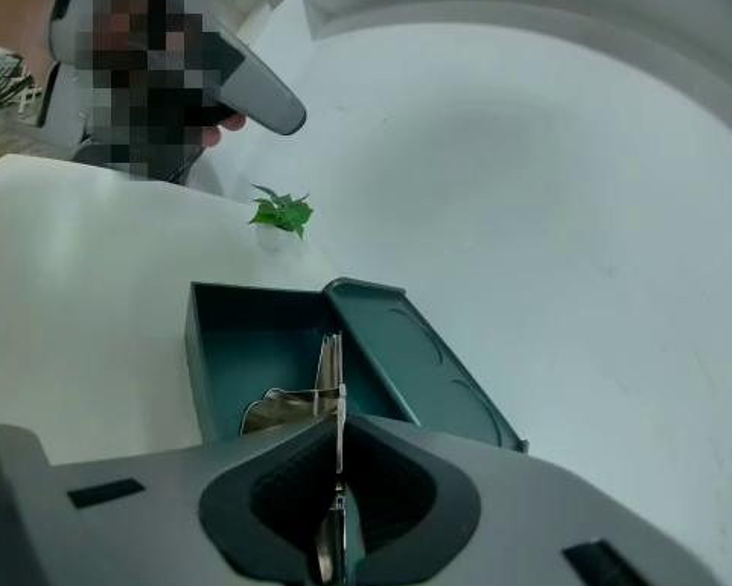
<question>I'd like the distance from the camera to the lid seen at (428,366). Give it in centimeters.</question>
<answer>Approximately 22.6 centimeters.</answer>
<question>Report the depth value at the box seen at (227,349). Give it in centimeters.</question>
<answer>Approximately 17.1 centimeters.</answer>
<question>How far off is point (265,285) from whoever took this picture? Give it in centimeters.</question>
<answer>Approximately 27.6 centimeters.</answer>
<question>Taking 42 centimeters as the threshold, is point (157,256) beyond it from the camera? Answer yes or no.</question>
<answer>No.</answer>
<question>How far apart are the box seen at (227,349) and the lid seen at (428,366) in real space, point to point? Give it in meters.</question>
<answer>Approximately 0.192 meters.</answer>
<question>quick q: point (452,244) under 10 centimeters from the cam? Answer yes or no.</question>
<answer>No.</answer>
